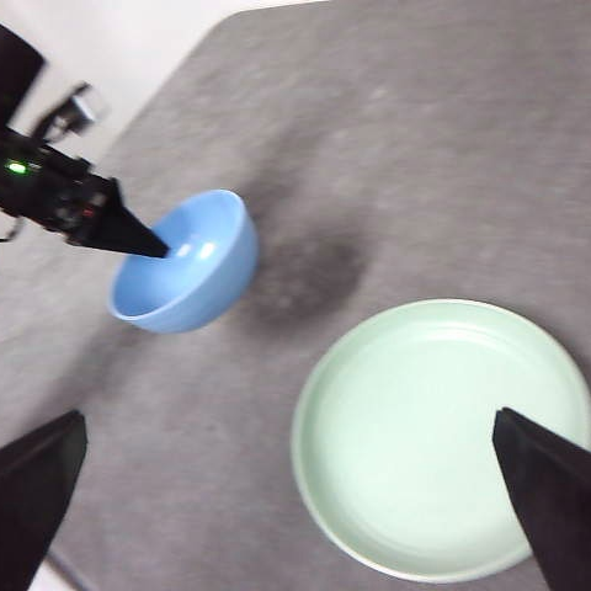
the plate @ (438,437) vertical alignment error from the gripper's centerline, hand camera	6.5 inches down
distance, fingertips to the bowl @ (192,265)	15.8 inches
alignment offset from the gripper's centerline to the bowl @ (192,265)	3.5 inches left, then 3.5 inches down
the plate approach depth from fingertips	8.9 inches
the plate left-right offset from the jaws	4.2 inches right
